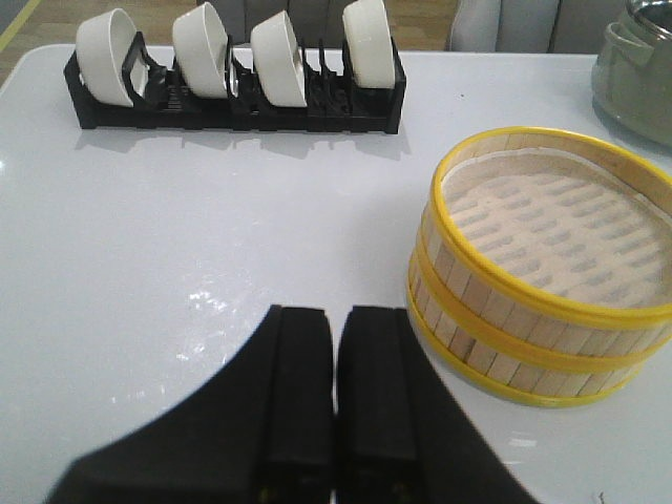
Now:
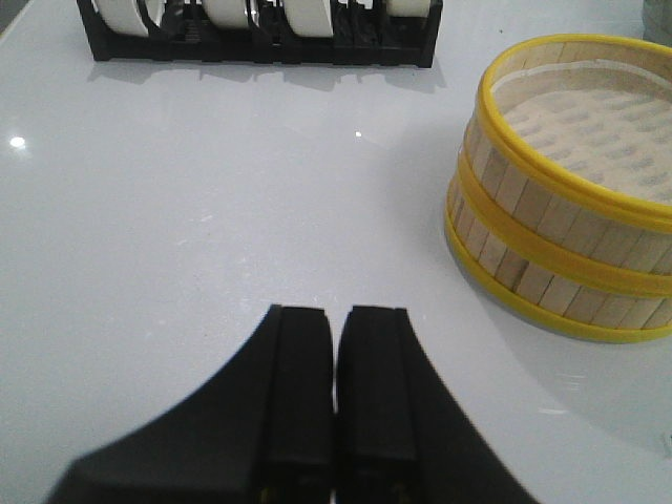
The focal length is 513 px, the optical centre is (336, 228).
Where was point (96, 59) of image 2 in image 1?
[82, 127]
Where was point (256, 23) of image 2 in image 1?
[234, 93]
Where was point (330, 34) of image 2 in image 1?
[303, 104]
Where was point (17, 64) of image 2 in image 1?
[6, 132]
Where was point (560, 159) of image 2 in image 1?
[502, 246]
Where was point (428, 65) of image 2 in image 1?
[395, 132]
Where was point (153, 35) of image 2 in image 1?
[137, 104]
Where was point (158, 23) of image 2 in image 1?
[141, 93]
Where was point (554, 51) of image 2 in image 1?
[501, 141]
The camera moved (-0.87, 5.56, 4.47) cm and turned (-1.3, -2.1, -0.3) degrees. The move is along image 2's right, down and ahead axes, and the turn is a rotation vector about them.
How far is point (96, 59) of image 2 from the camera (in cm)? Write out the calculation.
In image 1: (82, 127)
Lens distortion: small
With the camera's turn undone = (82, 127) rotated by (1.3, 2.1, 0.3) degrees = (104, 115)
Parallax in y = 115 − 59 = 56 px
Pixels from centre = 115 − 228 = -113 px
Depth = (focal length × move down − pixels from centre × move ahead) / parallax = (513 × 5.56 − (-113) × 4.47) / 56 = (2852.28 − (-505.11)) / 56 = 3357.39 / 56 = 60.0 cm
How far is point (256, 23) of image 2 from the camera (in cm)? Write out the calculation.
In image 1: (234, 93)
Lens distortion: small
With the camera's turn undone = (234, 93) rotated by (1.3, 2.1, 0.3) degrees = (254, 81)
Parallax in y = 81 − 23 = 58 px
Pixels from centre = 81 − 228 = -147 px
Depth = (focal length × move down − pixels from centre × move ahead) / parallax = (513 × 5.56 − (-147) × 4.47) / 58 = (2852.28 − (-657.09)) / 58 = 3509.37 / 58 = 60.5 cm
